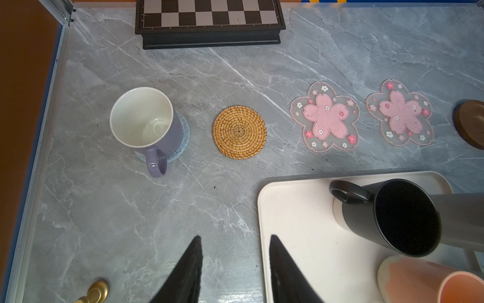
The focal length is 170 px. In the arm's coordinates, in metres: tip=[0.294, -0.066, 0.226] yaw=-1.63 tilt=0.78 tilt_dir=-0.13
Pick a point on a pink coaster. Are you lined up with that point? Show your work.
Pink coaster: pixel (326, 114)
Spot straight below the gripper: (225, 219)
Gap right in the image ≈ 0.215 m
Gap up in the image ≈ 0.195 m
Image right, in the arm's axes = (cos(yaw), sin(yaw)) = (cos(-1.63), sin(-1.63)) = (-0.059, -0.998)
Image up, in the arm's axes = (-sin(yaw), cos(yaw)) = (0.998, -0.059)
Move = gap right × image right + gap up × image up = 0.215 × (-0.059, -0.998) + 0.195 × (0.998, -0.059) = (0.182, -0.226) m
New position = tip + move = (0.294, -0.066) + (0.182, -0.226) = (0.476, -0.292) m
Distance to move = √(0.182² + (-0.226)²) = 0.290 m
Lined up (within 0.02 m)? 0.290 ≥ 0.02, so no
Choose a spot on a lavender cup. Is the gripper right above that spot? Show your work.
Lavender cup: pixel (145, 124)
Spot straight below the gripper: (225, 219)
Gap right in the image ≈ -0.150 m
Gap up in the image ≈ 0.156 m
Image right, in the arm's axes = (cos(yaw), sin(yaw)) = (cos(-1.63), sin(-1.63)) = (-0.059, -0.998)
Image up, in the arm's axes = (-sin(yaw), cos(yaw)) = (0.998, -0.059)
Move = gap right × image right + gap up × image up = -0.150 × (-0.059, -0.998) + 0.156 × (0.998, -0.059) = (0.165, 0.140) m
New position = tip + move = (0.294, -0.066) + (0.165, 0.140) = (0.459, 0.074) m
Distance to move = √(0.165² + 0.140²) = 0.216 m
Lined up (within 0.02 m)? 0.216 ≥ 0.02, so no
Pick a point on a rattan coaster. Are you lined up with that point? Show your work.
Rattan coaster: pixel (239, 126)
Spot straight below the gripper: (225, 219)
Gap right in the image ≈ 0.025 m
Gap up in the image ≈ 0.163 m
Image right, in the arm's axes = (cos(yaw), sin(yaw)) = (cos(-1.63), sin(-1.63)) = (-0.059, -0.998)
Image up, in the arm's axes = (-sin(yaw), cos(yaw)) = (0.998, -0.059)
Move = gap right × image right + gap up × image up = 0.025 × (-0.059, -0.998) + 0.163 × (0.998, -0.059) = (0.161, -0.035) m
New position = tip + move = (0.294, -0.066) + (0.161, -0.035) = (0.455, -0.101) m
Distance to move = √(0.161² + (-0.035)²) = 0.165 m
Lined up (within 0.02 m)? 0.165 ≥ 0.02, so no
